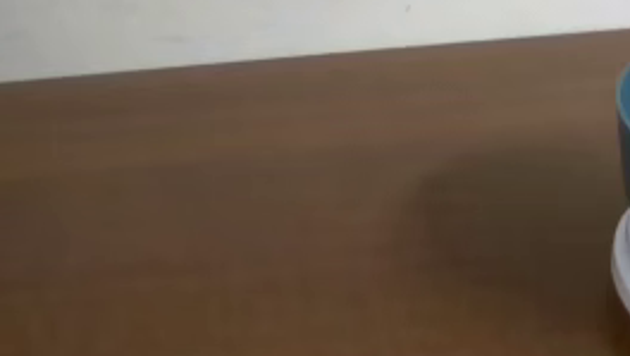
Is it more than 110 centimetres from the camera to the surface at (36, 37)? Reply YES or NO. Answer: NO
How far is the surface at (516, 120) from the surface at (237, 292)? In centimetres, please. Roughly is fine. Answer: 24 centimetres
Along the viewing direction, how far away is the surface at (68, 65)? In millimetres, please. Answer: 615 millimetres
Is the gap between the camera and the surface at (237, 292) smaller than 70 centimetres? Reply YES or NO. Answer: YES
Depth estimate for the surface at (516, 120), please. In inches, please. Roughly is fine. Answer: 20 inches
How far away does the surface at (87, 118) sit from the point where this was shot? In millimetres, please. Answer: 555 millimetres
